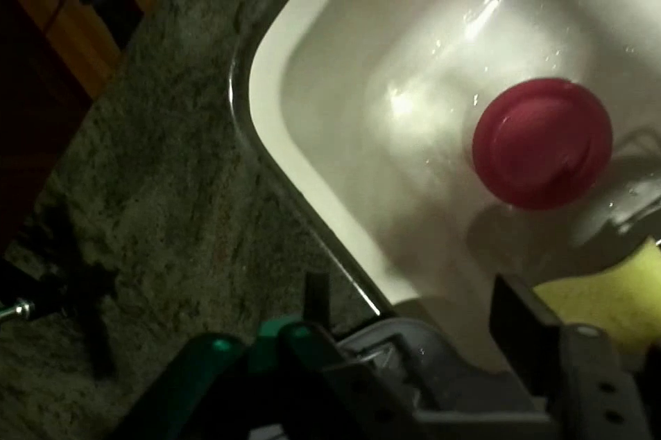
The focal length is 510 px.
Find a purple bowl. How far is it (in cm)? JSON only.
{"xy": [542, 142], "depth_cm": 49.3}
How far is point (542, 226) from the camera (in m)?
0.53
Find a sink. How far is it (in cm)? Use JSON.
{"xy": [327, 114], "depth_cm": 47.9}
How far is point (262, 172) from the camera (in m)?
0.41
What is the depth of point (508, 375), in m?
0.34
